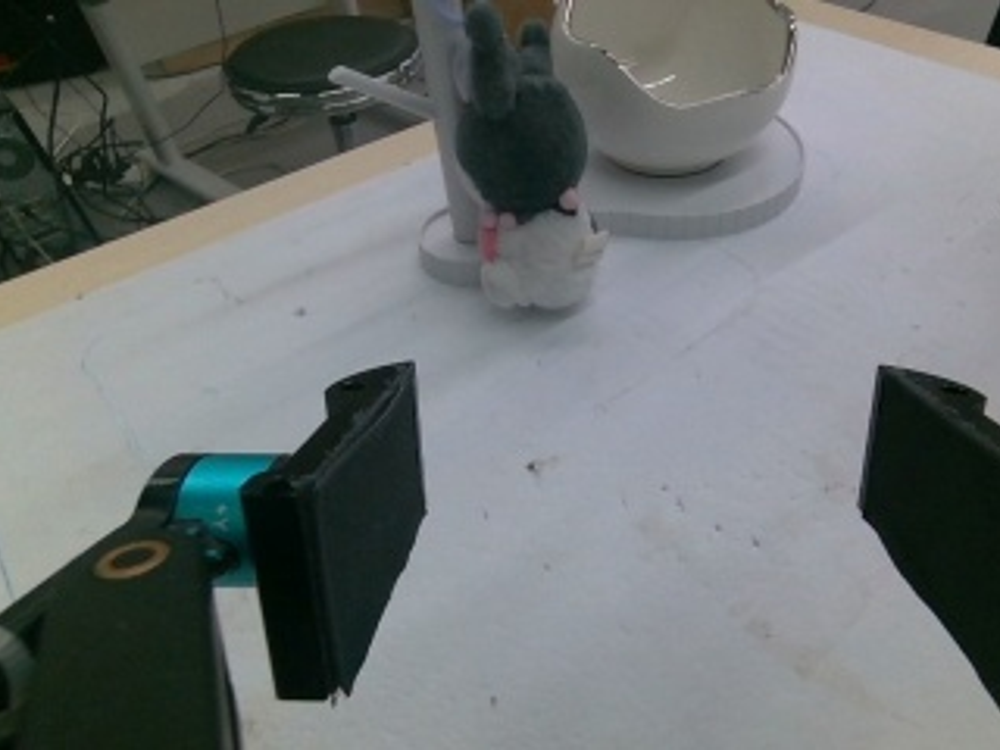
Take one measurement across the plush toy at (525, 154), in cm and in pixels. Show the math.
Actual span ≈ 5.3 cm
Edges: (463, 167), (586, 143)
Span in the image = sqrt((586 - 463)^2 + (167 - 143)^2) = 125 px
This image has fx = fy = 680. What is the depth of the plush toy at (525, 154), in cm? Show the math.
Depth = focal length * actual span / span in the image = 680 * 5.3 / 125 = 28.8 cm
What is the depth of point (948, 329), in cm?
31.7
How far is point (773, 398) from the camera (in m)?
0.29
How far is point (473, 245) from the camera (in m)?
0.35
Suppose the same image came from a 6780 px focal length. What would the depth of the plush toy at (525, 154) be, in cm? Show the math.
Depth = focal length * actual span / span in the image = 6780 * 5.3 / 125 = 287.5 cm
